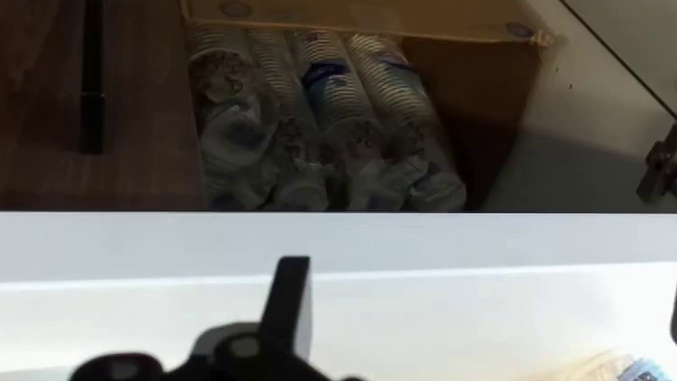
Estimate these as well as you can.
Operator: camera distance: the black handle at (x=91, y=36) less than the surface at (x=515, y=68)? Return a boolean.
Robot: true
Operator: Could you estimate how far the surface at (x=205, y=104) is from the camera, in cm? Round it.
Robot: 68 cm
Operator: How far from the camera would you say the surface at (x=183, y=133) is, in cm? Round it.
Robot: 36 cm
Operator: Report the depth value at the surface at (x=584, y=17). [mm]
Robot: 687 mm
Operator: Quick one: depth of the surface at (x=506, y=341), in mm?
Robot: 358 mm
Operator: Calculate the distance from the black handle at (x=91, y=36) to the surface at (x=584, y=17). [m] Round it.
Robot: 0.52 m
